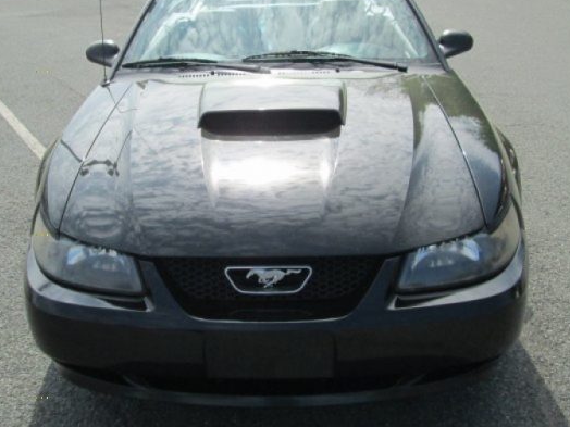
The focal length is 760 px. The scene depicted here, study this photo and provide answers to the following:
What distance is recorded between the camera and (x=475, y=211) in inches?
92.8

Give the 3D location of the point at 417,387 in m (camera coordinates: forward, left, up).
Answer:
(2.23, -0.38, -0.50)

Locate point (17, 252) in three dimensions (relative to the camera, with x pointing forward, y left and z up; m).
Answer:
(3.93, 1.40, -0.21)

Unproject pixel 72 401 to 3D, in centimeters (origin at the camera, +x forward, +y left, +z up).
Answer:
(270, 76, -67)

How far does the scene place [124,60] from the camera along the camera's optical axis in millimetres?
3578

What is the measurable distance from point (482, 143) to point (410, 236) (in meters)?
0.69

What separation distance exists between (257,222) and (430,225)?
0.51m

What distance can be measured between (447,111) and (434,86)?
0.30m

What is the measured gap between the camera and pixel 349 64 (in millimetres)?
3365

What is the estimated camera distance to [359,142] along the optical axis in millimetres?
2592

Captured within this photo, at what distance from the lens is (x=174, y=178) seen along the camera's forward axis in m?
2.42

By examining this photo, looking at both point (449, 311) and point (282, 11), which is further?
point (282, 11)

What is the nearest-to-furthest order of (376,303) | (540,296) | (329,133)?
(376,303) → (329,133) → (540,296)

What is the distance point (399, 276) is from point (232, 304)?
18.9 inches

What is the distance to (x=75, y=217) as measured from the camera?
92.9 inches

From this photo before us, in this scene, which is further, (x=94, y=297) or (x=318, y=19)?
(x=318, y=19)

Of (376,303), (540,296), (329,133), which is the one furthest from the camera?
(540,296)

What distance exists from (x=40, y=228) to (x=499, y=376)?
1717 millimetres

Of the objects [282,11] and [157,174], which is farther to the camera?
[282,11]

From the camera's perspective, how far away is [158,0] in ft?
12.8

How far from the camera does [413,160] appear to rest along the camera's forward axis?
8.25 ft

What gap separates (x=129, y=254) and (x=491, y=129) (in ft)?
4.87

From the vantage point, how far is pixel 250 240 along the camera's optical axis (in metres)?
2.16
